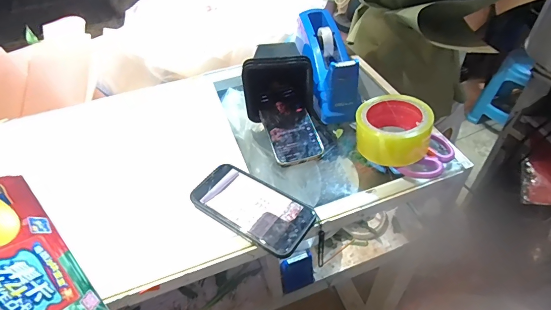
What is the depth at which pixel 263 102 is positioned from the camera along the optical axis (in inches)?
21.71

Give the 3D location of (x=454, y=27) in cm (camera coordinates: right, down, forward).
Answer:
(34.9, -24.9, 63.9)

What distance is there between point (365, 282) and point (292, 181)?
68.7cm

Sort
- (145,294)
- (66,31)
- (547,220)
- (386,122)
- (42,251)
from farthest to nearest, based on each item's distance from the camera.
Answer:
(66,31) → (547,220) → (386,122) → (145,294) → (42,251)

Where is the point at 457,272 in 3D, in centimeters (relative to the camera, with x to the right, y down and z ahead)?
(49.6, 32.1, 89.1)

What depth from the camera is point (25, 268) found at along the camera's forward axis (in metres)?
0.20

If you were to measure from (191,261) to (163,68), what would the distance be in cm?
57.3

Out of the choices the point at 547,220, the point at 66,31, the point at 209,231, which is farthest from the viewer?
the point at 66,31

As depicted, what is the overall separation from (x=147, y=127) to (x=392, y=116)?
42.7cm

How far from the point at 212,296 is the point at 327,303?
64.9 cm

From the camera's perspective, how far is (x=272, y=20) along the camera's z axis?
2.837 ft

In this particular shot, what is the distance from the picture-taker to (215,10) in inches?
37.49

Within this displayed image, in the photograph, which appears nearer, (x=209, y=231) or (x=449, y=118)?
(x=209, y=231)

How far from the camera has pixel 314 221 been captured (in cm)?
41.5

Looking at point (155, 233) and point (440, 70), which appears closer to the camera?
point (155, 233)

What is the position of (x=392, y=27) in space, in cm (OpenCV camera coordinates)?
(25.7, -28.0, 72.7)

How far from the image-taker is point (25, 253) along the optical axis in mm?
210

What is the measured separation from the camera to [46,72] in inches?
32.39

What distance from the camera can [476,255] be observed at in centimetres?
87.6

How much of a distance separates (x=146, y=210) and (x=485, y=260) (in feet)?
2.78

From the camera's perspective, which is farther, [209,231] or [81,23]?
[81,23]

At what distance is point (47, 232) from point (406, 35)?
0.72 meters

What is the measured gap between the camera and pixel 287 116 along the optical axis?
20.82 inches
